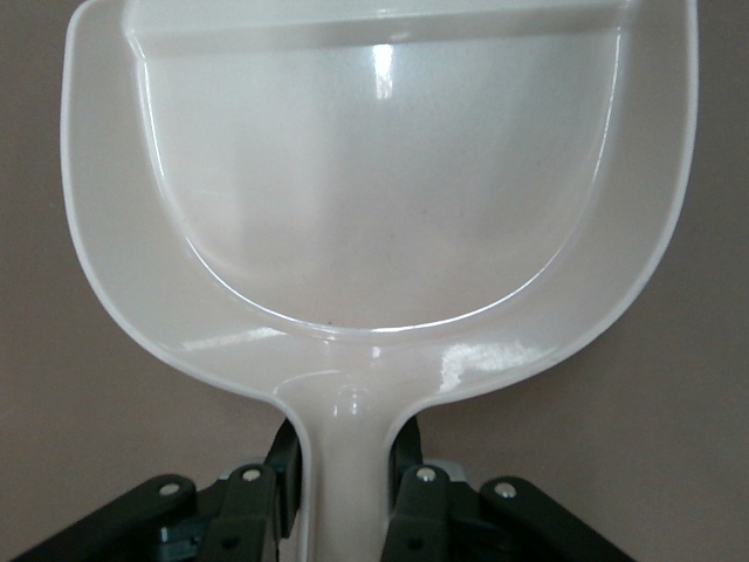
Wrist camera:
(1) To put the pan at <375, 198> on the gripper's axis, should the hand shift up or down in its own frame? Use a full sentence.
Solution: Go up.
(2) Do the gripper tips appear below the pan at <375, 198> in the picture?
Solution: Yes.
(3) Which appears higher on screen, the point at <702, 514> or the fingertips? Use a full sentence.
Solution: The fingertips are higher in the picture.
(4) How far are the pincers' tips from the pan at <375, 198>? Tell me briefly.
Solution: Distance from the fingertips to the pan at <375, 198>: 4.1 inches.
